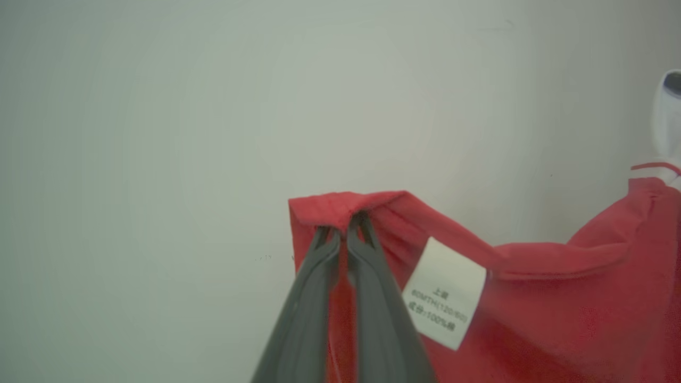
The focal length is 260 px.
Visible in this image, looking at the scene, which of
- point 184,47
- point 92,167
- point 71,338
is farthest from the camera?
point 184,47

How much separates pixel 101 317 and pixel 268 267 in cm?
20.3

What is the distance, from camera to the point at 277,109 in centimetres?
39.9

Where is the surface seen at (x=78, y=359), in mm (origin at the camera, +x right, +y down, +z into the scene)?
(-296, 178, 273)

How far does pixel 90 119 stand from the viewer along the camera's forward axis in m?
0.32

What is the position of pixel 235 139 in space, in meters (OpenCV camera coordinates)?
(-0.151, -0.093, 0.375)

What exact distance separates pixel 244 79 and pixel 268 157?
0.388 feet

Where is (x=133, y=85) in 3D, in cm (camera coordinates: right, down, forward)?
(-27.4, -15.6, 33.3)

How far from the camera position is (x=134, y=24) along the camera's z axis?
330 mm

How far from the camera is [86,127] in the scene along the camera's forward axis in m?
0.31

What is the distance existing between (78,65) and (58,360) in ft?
1.18

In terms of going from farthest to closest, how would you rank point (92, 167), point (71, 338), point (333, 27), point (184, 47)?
point (333, 27) > point (184, 47) > point (92, 167) > point (71, 338)

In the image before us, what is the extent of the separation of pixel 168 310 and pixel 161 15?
0.39 meters

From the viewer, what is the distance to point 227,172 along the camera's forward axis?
0.37 metres

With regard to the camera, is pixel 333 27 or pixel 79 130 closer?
pixel 79 130

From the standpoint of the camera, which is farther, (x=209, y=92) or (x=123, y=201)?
(x=209, y=92)

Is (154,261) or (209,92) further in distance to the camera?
(209,92)

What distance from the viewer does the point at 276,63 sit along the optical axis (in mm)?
393

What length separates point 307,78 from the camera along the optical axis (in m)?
0.41

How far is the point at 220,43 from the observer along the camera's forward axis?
364mm

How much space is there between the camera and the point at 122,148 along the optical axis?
32.2 cm

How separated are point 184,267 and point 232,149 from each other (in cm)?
17.2

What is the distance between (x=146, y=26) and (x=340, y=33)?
0.28 meters
